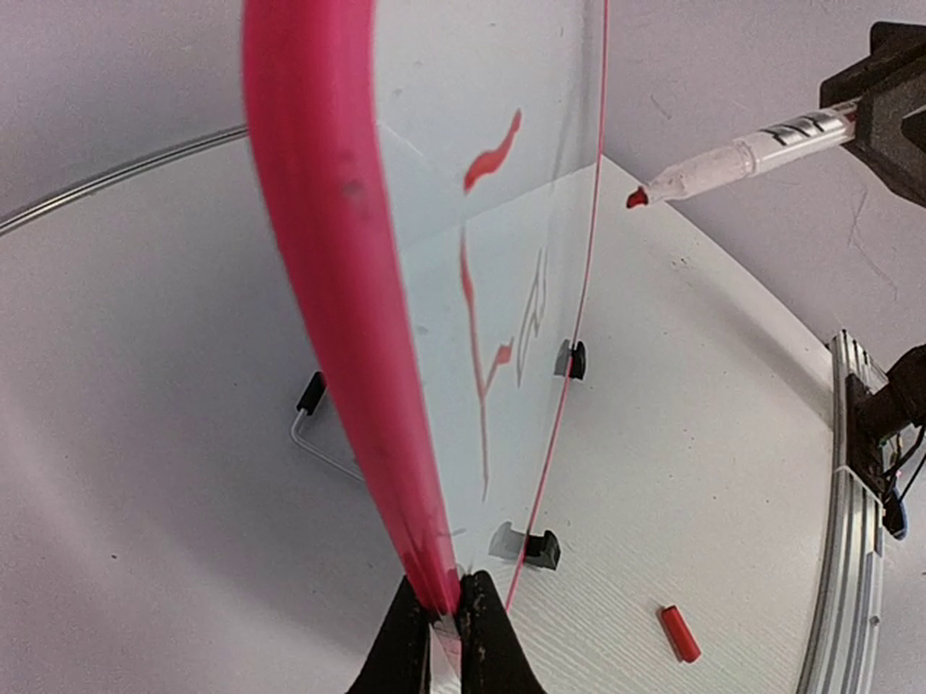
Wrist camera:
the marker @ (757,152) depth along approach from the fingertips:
40 mm.
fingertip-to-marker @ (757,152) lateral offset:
Right: 70 mm.
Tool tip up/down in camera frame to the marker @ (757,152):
Up.
